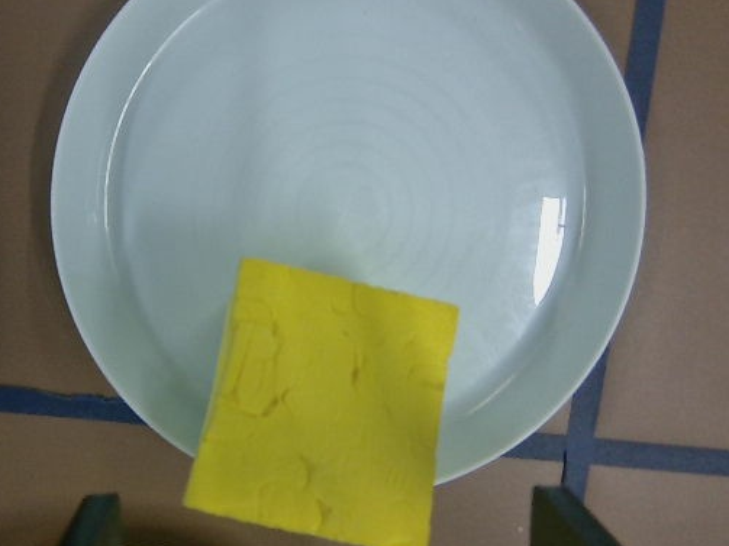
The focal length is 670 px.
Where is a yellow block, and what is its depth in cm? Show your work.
Position in the image: (323, 400)
Endpoints: (304, 533), (361, 284)
Size in pixels = √((361 − 304)² + (533 − 284)²) = 255 px
True size ≈ 6.2 cm
Distance = focal length × true size / size in pixels = 670 × 6.2 / 255 = 16.3 cm
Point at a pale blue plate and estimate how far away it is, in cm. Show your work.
Position in the image: (348, 190)
Endpoints: (57, 155), (642, 220)
Size in pixels = √((642 − 57)² + (220 − 155)²) = 589 px
True size ≈ 18.7 cm
Distance = focal length × true size / size in pixels = 670 × 18.7 / 589 = 21.3 cm
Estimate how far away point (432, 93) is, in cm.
22.0
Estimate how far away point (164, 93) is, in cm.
21.8
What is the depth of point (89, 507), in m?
0.137
